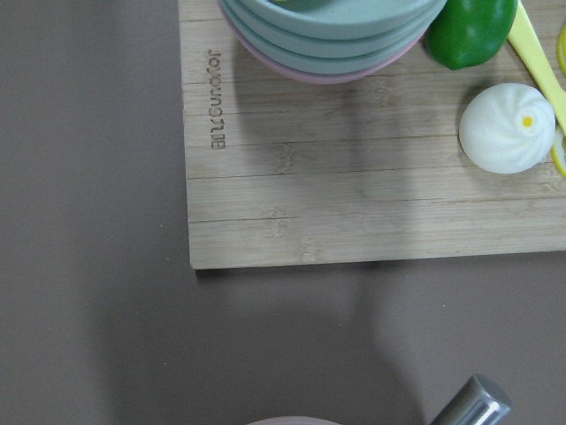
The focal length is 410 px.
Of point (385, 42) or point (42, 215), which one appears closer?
point (385, 42)

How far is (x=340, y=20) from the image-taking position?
0.176 meters

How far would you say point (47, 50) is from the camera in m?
0.302

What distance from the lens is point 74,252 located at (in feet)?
0.994

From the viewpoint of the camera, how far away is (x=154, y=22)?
30.1cm

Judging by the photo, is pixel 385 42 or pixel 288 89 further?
pixel 288 89

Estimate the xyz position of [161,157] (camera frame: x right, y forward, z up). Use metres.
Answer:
(-0.090, 0.301, 0.040)

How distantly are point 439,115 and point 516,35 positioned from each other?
7.4cm

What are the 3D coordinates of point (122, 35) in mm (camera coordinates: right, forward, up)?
(-119, 301, 129)

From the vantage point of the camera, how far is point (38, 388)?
0.997 ft

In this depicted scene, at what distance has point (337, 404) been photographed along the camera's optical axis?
0.987 ft

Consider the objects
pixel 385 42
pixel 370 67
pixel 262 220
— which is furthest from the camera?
pixel 262 220

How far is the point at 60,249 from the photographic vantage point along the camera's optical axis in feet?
0.994

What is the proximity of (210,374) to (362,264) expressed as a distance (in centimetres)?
13.8

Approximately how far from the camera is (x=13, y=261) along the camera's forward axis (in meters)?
0.304

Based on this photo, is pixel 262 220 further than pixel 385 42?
Yes

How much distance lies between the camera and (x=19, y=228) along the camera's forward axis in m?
0.303

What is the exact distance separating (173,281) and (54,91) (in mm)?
166

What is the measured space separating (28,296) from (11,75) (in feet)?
0.540

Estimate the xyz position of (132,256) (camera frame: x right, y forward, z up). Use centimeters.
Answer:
(-11.2, 30.2, -3.3)

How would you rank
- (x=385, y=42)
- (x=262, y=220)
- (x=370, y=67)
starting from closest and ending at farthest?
(x=385, y=42) → (x=370, y=67) → (x=262, y=220)

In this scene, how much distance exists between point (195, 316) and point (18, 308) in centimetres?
13.3

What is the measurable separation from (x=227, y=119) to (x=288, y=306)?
0.466ft
